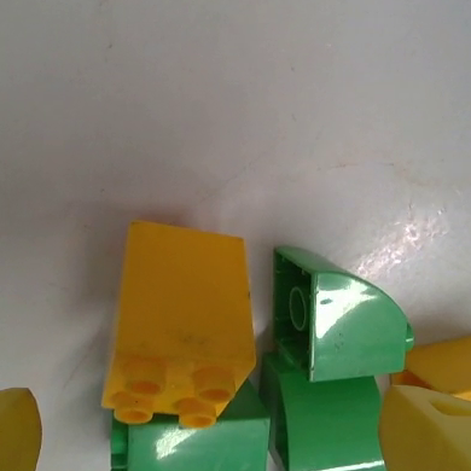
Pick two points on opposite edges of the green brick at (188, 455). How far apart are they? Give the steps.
Physical size: about 4.3 cm
Opposite edges: (112, 461), (267, 449)
Size in pixels = sqrt((267 - 112)^2 + (461 - 449)^2) = 155 px
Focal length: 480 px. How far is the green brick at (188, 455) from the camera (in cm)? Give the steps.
Depth = focal length * physical size / size in pixels = 480 * 4.3 / 155 = 13.3 cm
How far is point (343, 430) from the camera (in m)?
0.138
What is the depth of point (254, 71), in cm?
14.2
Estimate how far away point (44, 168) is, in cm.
13.7
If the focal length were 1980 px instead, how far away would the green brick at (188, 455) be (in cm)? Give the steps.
Depth = focal length * physical size / size in pixels = 1980 * 4.3 / 155 = 54.9 cm
